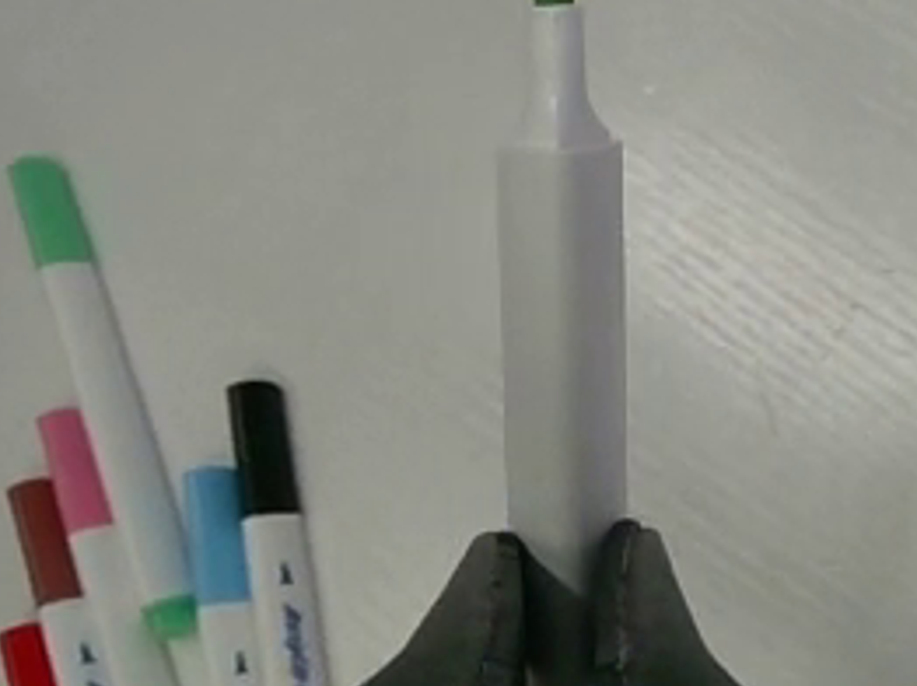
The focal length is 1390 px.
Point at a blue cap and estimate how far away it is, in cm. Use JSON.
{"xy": [208, 488], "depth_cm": 30.5}
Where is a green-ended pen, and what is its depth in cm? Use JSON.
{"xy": [565, 495], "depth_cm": 13.8}
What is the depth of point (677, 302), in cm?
27.7
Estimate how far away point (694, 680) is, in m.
0.10
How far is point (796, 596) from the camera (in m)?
0.26
